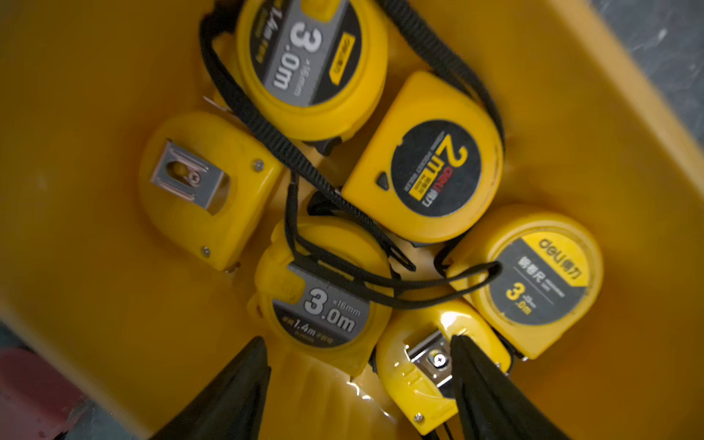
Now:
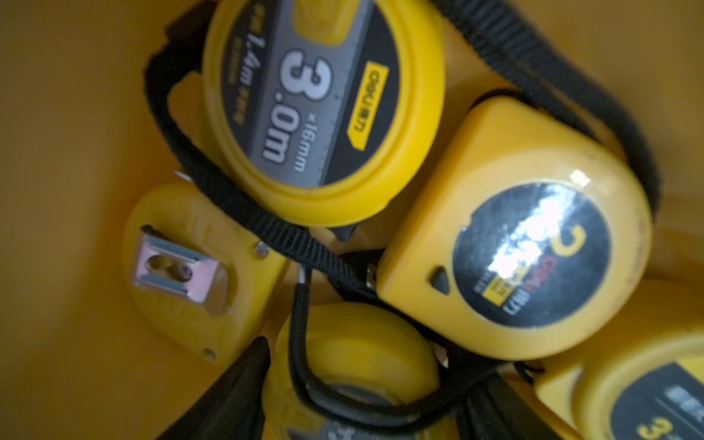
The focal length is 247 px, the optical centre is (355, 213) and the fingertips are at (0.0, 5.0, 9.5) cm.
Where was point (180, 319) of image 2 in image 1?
[183, 221]
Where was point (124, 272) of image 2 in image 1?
[139, 182]
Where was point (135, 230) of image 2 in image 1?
[156, 145]
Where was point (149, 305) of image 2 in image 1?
[156, 209]
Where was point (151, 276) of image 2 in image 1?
[166, 179]
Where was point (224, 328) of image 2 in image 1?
[222, 228]
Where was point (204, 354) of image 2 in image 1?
[200, 252]
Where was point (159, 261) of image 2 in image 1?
[174, 168]
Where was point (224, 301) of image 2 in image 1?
[222, 206]
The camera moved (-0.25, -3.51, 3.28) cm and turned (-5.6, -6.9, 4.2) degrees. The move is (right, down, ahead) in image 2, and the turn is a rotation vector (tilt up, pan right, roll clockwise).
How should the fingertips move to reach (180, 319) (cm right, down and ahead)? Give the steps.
Same point in image 1: (183, 221)
Lens distortion: small
Without the rotation = (183, 221) rotated by (5.6, 6.9, -4.2) degrees = (224, 208)
Parallax in y = 208 - 319 = -111 px
Pixels from centre = 208 - 213 = -5 px
Depth = (focal length × move down - pixels from centre × move ahead) / parallax = (247 × (-3.51) - (-5) × 3.28) / (-111) = (-866.97 - (-16.4)) / (-111) = -850.57 / (-111) = 7.7 cm
Right of the camera ≈ -5.5 cm
Down from the camera ≈ 3.1 cm
Offset = (right, down, depth) - fingertips = (-5.5, 3.1, 7.7) - (0.0, 5.0, 9.5) = (-5.5, -1.9, -1.8) cm
Would closing now pinch that exact spot? no
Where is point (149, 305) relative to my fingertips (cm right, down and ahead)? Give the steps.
Same point in image 1: (156, 209)
Lens distortion: small
Without the rotation = (156, 209) rotated by (5.6, 6.9, -4.2) degrees = (200, 199)
Parallax in y = 199 - 305 = -106 px
Pixels from centre = 199 - 213 = -14 px
Depth = (focal length × move down - pixels from centre × move ahead) / parallax = (247 × (-3.51) - (-14) × 3.28) / (-106) = (-866.97 - (-45.92)) / (-106) = -821.05 / (-106) = 7.7 cm
Right of the camera ≈ -6.5 cm
Down from the camera ≈ 2.7 cm
Offset = (right, down, depth) - fingertips = (-6.5, 2.7, 7.7) - (0.0, 5.0, 9.5) = (-6.5, -2.3, -1.8) cm
Would closing now pinch that exact spot? no
